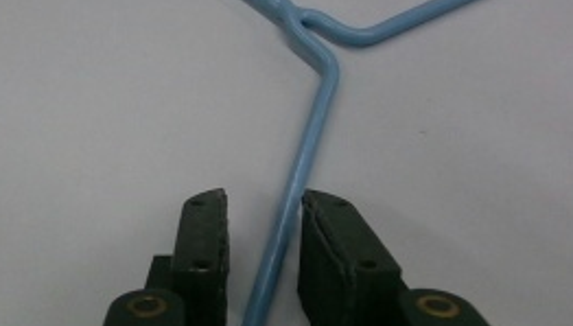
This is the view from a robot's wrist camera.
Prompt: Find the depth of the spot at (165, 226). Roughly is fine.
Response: 11 centimetres

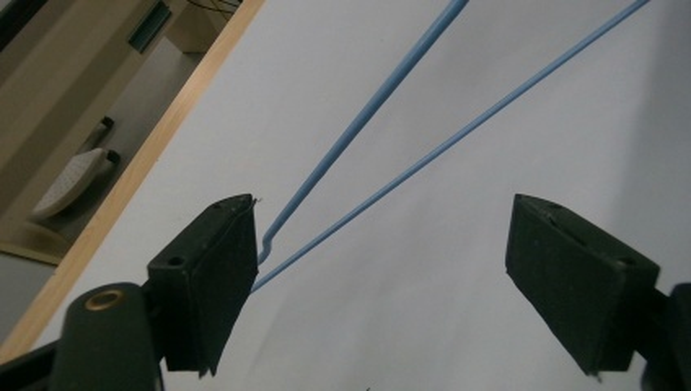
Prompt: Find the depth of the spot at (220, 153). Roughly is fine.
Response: 37 centimetres

